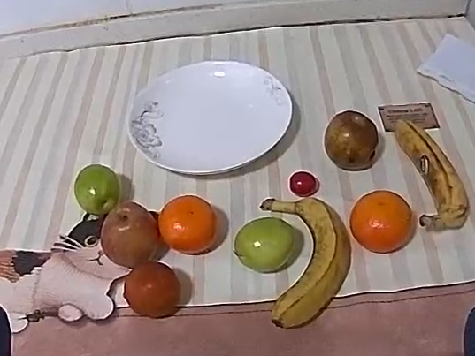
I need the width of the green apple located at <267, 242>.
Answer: Best guess: 59 millimetres.
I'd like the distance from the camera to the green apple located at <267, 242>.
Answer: About 520 millimetres.
